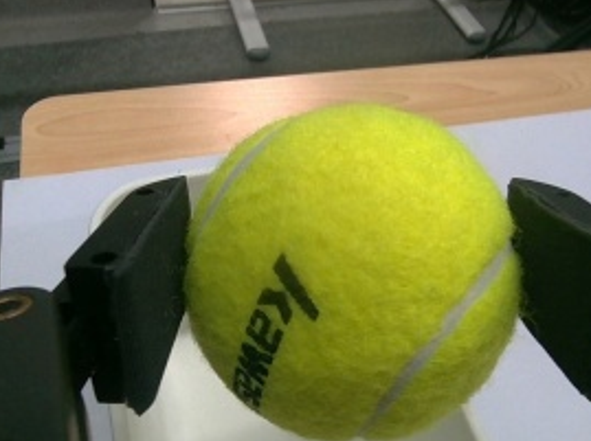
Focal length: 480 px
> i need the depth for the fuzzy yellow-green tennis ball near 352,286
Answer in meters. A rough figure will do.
0.06
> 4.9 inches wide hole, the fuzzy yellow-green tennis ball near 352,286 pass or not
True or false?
true
